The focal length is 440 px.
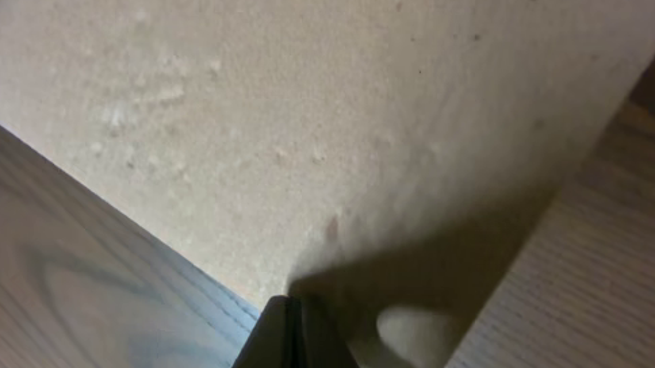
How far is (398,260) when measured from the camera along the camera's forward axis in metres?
0.087

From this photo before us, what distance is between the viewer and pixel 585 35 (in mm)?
73

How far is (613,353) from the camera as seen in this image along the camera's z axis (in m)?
0.173

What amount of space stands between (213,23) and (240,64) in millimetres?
11

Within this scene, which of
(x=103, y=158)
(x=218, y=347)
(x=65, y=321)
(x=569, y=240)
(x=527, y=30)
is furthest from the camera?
(x=65, y=321)

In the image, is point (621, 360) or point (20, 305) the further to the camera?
point (20, 305)

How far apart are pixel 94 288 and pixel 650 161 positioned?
28.1cm

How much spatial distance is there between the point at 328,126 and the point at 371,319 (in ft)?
0.132

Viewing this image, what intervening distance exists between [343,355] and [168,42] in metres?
0.075

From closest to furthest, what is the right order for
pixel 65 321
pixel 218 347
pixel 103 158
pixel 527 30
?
pixel 527 30 < pixel 103 158 < pixel 218 347 < pixel 65 321

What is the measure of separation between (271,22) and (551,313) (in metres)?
0.157

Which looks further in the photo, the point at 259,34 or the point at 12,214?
the point at 12,214

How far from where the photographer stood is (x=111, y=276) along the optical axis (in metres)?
0.251

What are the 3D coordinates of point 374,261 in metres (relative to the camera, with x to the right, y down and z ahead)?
(0.009, 0.015, 0.088)

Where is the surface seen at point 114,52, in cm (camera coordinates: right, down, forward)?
(-5.2, -3.2, 10.1)

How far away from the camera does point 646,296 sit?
0.547ft

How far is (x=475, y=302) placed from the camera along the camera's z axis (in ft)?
0.279

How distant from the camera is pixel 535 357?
0.598 feet

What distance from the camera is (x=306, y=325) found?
0.077m

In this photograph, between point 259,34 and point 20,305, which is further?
point 20,305

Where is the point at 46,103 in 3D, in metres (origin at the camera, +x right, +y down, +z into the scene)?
(-0.075, -0.021, 0.110)

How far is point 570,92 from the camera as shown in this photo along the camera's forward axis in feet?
0.245

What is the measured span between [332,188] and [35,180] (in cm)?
25.2
